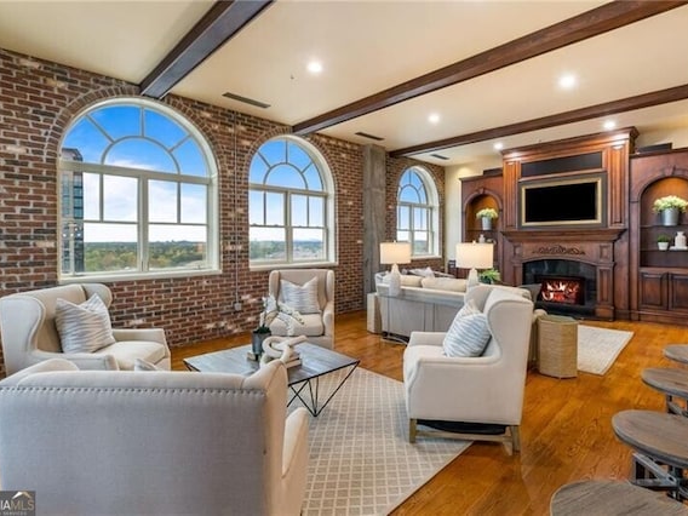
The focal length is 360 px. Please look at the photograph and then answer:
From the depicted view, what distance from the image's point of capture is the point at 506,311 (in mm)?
2092

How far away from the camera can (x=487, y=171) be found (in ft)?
24.9

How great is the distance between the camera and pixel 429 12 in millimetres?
2740

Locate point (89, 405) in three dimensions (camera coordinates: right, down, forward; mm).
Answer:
(-653, 377, 938)

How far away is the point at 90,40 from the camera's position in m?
3.20

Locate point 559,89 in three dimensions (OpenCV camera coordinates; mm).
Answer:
(2471, -1940, 4146)

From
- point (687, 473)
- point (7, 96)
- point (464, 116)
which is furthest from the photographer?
point (464, 116)

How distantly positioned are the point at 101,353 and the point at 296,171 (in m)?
4.04

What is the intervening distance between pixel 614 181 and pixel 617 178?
0.05 metres

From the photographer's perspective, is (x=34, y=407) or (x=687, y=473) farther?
(x=687, y=473)

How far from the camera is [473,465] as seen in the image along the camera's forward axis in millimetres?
2080

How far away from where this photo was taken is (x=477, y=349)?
2.28m

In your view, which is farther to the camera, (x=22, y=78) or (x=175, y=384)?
(x=22, y=78)

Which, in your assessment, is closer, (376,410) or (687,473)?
(687,473)

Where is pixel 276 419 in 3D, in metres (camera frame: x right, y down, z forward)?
(-0.18, 0.44, 1.00)

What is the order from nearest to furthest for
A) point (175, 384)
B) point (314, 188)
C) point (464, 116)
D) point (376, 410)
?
point (175, 384), point (376, 410), point (464, 116), point (314, 188)

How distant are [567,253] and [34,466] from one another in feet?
23.1

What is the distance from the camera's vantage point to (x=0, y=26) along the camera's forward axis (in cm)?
298

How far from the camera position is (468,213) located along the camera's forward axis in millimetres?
8128

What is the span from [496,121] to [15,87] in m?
5.68

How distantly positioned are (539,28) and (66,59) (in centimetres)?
433

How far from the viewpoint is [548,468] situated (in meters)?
2.03

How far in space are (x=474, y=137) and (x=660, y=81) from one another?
244cm
